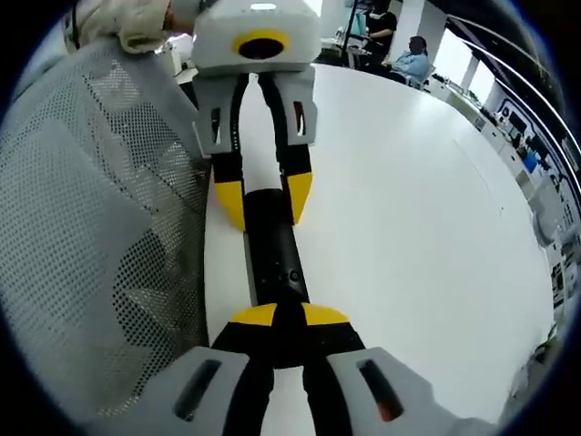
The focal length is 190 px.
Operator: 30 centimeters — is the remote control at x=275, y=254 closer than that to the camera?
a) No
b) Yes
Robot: b
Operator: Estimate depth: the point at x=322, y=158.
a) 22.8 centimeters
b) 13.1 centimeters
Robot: a
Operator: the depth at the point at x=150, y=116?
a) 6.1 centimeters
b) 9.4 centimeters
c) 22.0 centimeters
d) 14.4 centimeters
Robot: d
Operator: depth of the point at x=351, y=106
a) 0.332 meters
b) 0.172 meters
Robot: a
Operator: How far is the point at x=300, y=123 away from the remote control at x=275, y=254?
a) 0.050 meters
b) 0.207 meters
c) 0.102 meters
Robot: c
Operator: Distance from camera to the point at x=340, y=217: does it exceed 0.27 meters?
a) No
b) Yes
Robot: a
